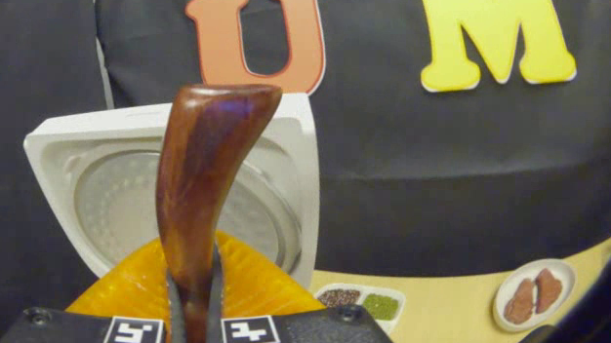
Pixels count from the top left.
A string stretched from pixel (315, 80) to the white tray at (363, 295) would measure 44.0 cm.
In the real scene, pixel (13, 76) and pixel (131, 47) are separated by 29.3 cm, point to point.
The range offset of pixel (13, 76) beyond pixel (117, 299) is 33.5 cm.
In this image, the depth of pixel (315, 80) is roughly 54.0 cm.
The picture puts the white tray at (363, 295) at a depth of 52.0 cm.
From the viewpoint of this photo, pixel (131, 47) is 58.3 cm away.
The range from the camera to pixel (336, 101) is 54.3 cm.
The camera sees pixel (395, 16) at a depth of 47.4 cm.
